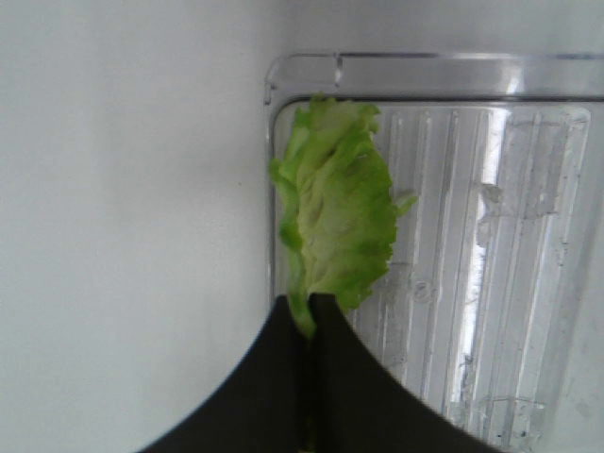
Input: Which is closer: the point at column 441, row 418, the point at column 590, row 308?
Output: the point at column 441, row 418
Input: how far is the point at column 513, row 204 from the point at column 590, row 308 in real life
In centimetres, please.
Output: 6.6 centimeters
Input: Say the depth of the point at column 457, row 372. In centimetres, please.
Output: 21.8 centimeters
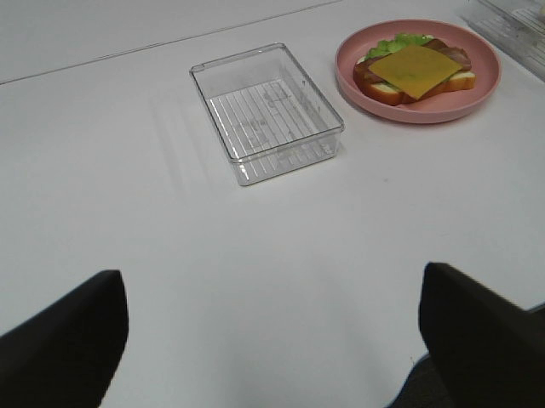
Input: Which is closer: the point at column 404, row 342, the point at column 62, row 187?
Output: the point at column 404, row 342
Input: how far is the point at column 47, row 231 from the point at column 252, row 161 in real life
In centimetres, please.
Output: 22.9 centimeters
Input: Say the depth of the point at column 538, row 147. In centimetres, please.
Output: 48.3 centimeters
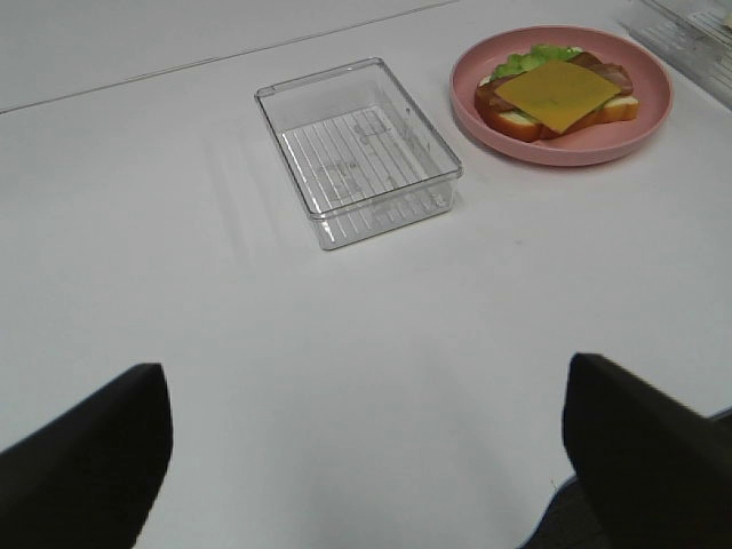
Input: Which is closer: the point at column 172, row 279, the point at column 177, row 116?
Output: the point at column 172, row 279
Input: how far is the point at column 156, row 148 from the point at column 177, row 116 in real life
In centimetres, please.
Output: 5.4 centimeters
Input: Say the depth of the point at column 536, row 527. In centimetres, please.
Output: 32.6 centimeters
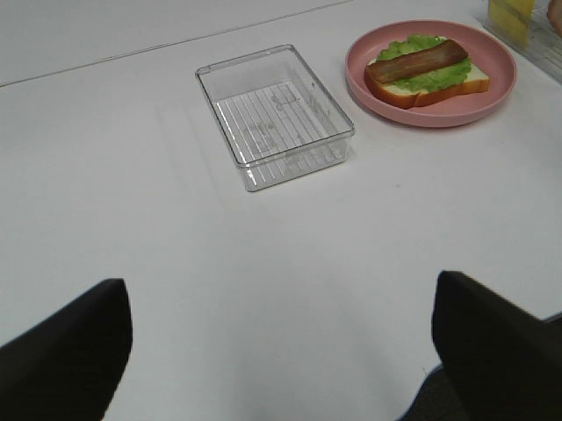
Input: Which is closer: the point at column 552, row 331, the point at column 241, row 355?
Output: the point at column 552, row 331
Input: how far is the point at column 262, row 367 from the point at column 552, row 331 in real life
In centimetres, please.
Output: 29.4 centimeters
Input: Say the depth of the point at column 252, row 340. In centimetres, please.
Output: 36.4 centimeters
